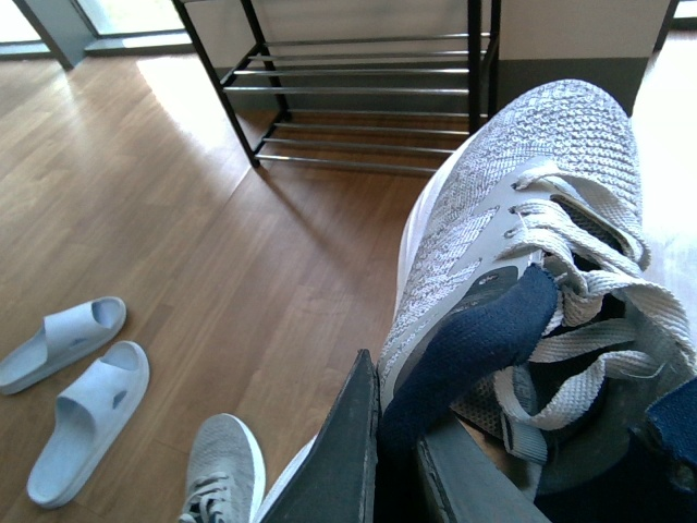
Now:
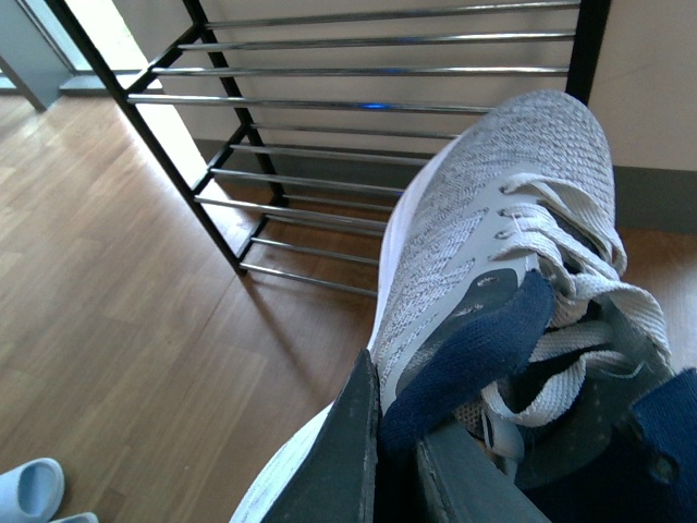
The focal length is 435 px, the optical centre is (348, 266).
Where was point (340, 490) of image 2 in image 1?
on the gripper
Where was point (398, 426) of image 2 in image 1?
on the gripper
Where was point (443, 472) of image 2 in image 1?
on the gripper
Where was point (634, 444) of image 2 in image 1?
on the gripper
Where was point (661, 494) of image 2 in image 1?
on the gripper
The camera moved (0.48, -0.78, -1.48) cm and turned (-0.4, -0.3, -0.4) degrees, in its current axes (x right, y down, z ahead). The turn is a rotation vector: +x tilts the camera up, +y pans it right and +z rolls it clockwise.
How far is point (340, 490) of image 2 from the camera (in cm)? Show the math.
Match in image 1: it moves with the camera, so can't triangulate
Estimated depth ≈ 6.0 cm
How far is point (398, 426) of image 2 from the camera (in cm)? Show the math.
Match in image 1: it moves with the camera, so can't triangulate
Estimated depth ≈ 7.3 cm
